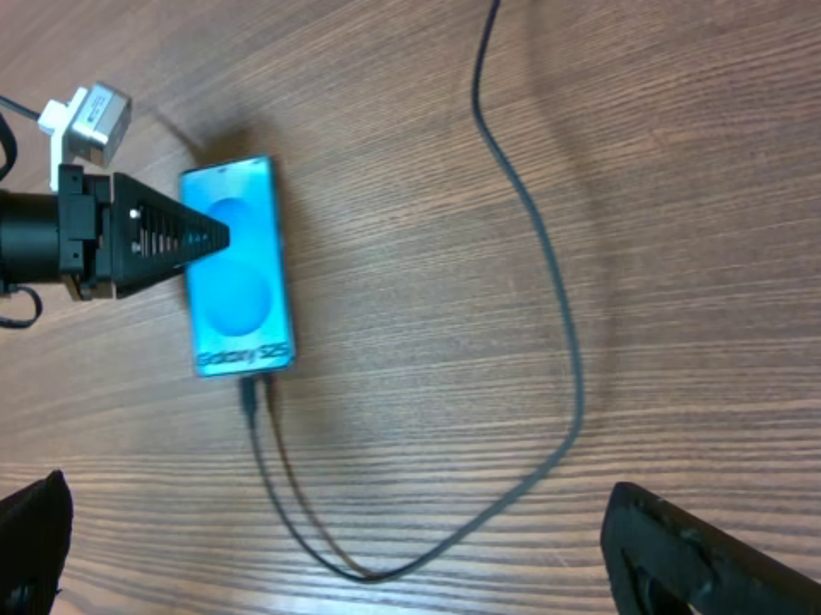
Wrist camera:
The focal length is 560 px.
(1) Along the gripper's pointing direction, how far is the fingertip plane from the phone at (242, 323)?
Solution: 25.8 cm
(2) so is the phone at (242, 323) left of the tool tip or what
Answer yes or no.
Solution: Yes
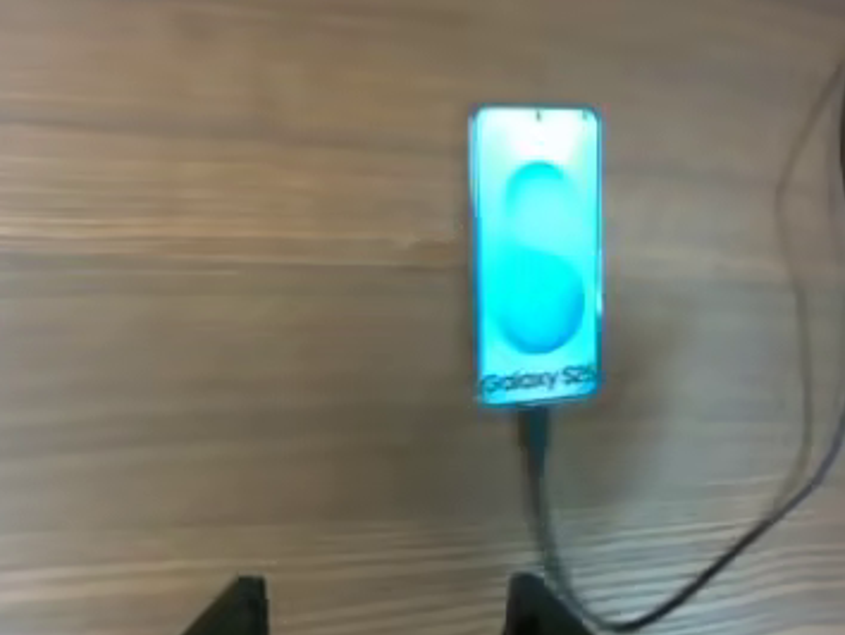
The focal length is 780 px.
(3) Along the gripper's pointing direction, how far is the fingertip plane from the phone at (538, 146)?
Solution: 30.6 cm
(4) so is the phone at (538, 146) left of the tool tip or what
Answer yes or no.
Solution: No
